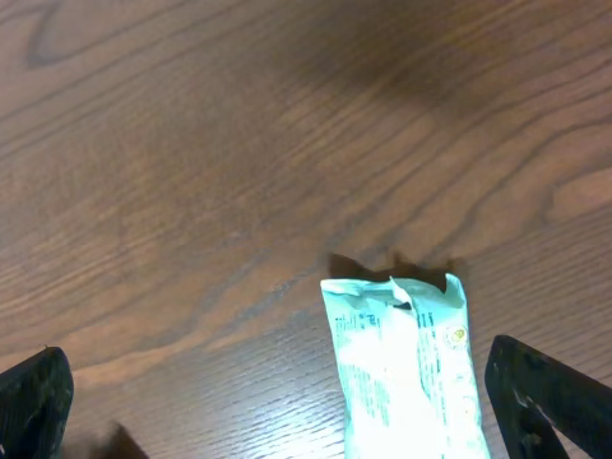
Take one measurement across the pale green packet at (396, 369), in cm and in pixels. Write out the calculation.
Actual size ≈ 6.9 cm
Edges: (339, 378), (469, 359)
Size in pixels = √((469 − 339)² + (378 − 359)²) = 131 px
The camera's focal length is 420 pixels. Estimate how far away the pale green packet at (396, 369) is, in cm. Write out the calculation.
Depth = focal length × actual size ÷ size in pixels = 420 × 6.9 ÷ 131 = 22.1 cm
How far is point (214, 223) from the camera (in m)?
0.276
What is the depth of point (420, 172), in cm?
24.3
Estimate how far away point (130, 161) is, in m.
0.294
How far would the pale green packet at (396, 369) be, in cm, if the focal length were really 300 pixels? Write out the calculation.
Depth = focal length × actual size ÷ size in pixels = 300 × 6.9 ÷ 131 = 15.8 cm
